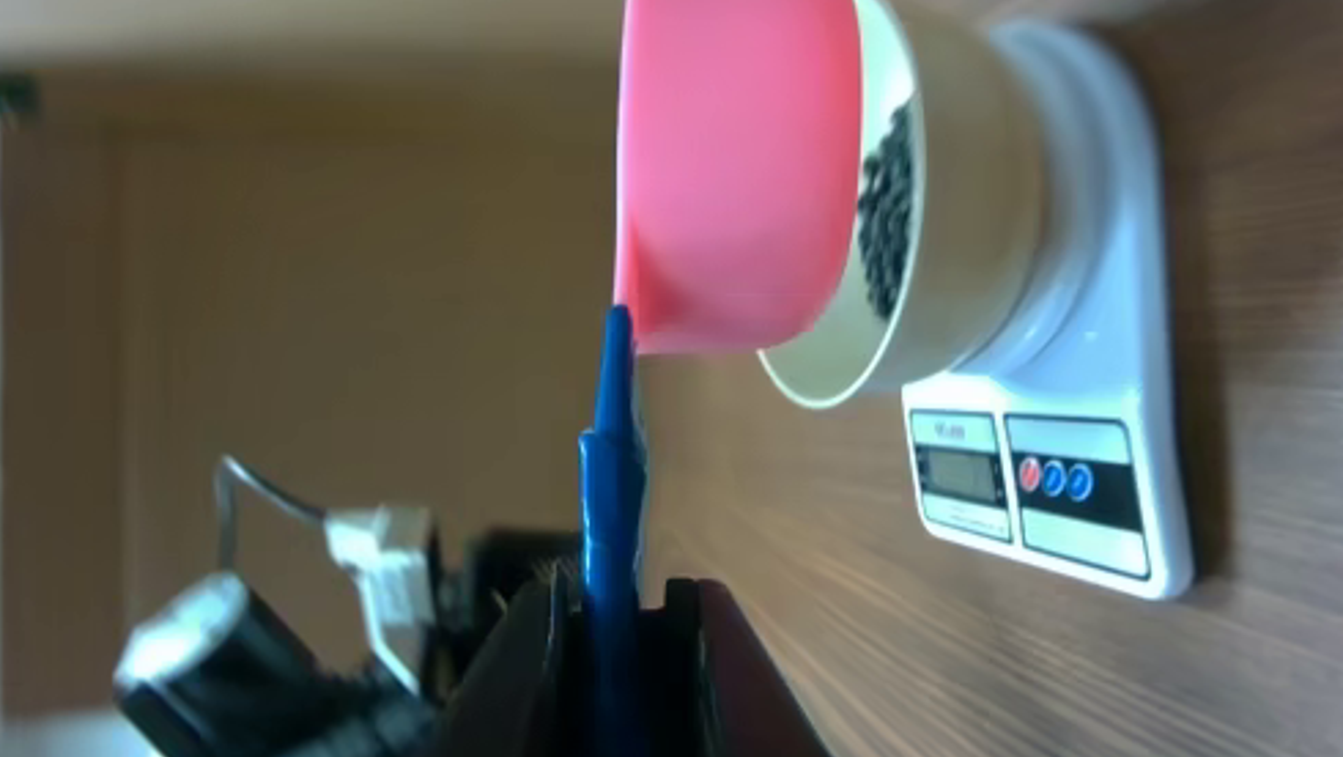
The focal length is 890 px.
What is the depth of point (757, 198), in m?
0.130
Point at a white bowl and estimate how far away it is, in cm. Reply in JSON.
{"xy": [933, 67], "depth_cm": 28.6}
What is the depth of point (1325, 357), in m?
0.253
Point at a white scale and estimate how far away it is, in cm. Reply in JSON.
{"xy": [1042, 423], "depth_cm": 33.9}
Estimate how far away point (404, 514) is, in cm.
40.1
